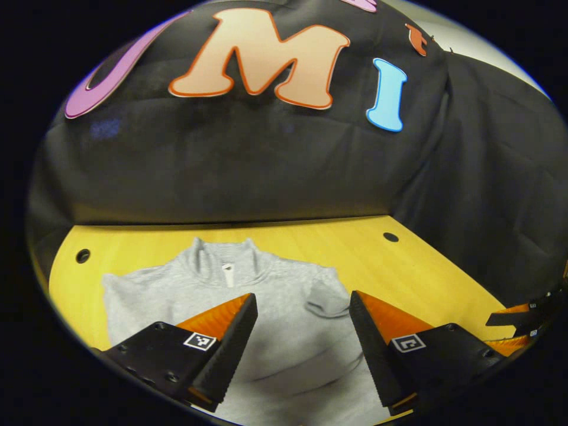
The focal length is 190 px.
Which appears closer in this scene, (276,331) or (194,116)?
(276,331)

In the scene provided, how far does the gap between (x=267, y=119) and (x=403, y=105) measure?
42.4cm

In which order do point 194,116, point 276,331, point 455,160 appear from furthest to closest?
point 455,160, point 194,116, point 276,331

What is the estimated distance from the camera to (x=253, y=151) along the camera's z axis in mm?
364

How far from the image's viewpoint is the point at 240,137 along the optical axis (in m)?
0.34

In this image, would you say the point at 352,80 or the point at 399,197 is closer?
the point at 352,80

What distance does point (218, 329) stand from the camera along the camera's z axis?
0.280 feet

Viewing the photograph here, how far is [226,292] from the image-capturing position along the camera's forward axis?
0.26 m

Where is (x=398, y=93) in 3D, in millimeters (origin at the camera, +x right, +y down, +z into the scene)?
(319, -407, 374)

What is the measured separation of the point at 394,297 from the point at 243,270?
0.28 m

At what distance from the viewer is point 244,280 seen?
291 millimetres

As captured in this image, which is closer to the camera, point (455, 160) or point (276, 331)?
point (276, 331)

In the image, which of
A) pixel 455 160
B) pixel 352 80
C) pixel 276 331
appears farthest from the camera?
pixel 455 160

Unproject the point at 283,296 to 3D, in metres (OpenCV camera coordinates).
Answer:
(-0.004, 0.148, 0.273)

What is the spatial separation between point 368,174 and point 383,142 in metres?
0.12

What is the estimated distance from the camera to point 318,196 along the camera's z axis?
461 millimetres

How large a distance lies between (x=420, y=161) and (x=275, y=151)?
20.44 inches

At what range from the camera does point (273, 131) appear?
0.35 metres

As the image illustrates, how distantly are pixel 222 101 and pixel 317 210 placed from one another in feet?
1.21

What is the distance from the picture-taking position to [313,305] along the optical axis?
0.856 feet

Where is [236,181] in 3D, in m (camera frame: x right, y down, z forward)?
(-0.100, -0.075, 0.385)

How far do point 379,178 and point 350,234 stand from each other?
0.688 ft

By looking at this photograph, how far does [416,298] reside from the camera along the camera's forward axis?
271 mm
